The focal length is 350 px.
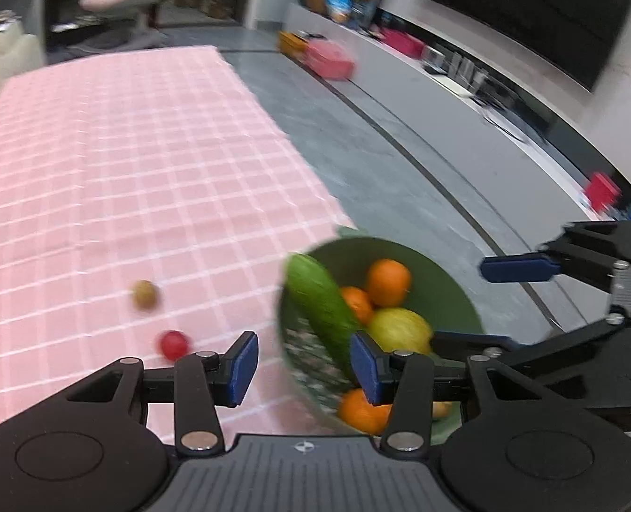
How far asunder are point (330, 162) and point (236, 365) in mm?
1246

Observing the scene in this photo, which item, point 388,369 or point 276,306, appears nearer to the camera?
point 388,369

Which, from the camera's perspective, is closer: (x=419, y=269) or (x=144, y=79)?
(x=419, y=269)

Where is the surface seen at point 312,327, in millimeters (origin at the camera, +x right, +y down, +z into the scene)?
(-2, 54, 261)

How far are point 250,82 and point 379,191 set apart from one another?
96.6 centimetres

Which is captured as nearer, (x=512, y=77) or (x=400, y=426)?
(x=400, y=426)

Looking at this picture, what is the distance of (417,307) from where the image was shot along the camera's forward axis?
35.0 centimetres

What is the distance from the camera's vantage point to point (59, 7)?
148.4 cm

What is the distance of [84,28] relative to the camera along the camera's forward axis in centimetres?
162.4

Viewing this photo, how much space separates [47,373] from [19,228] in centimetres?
20.5

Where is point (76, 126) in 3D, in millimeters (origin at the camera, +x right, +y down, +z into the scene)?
(-406, -223, 464)

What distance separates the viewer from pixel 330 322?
0.838 ft

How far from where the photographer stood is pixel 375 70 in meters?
1.737

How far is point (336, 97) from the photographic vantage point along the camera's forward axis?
67.65 inches

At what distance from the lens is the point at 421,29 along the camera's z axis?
1669 mm

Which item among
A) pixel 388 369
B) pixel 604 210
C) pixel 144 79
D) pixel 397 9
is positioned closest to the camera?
pixel 388 369

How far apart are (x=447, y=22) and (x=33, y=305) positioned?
203.0cm

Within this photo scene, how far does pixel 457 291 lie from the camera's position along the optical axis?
1.041 feet

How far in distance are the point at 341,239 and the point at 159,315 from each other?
0.611 feet

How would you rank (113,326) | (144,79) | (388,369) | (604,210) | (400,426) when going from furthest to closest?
(604,210), (144,79), (113,326), (388,369), (400,426)

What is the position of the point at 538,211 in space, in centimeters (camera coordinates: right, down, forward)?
(88.6, -17.5, 117.7)

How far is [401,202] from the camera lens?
1219mm

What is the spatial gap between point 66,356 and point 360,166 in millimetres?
1218
